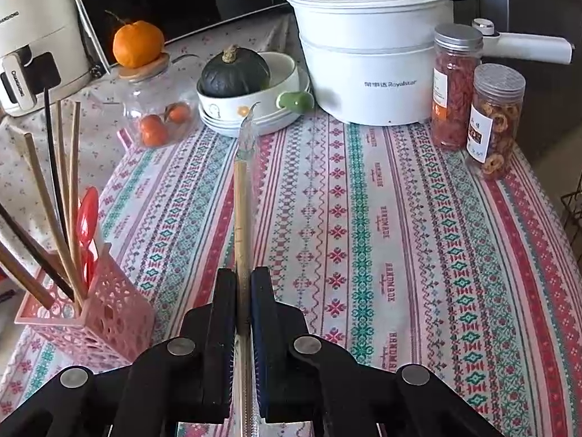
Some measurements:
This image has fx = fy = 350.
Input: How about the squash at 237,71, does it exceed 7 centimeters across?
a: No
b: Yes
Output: b
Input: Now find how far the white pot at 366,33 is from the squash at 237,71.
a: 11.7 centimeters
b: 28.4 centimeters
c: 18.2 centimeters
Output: c
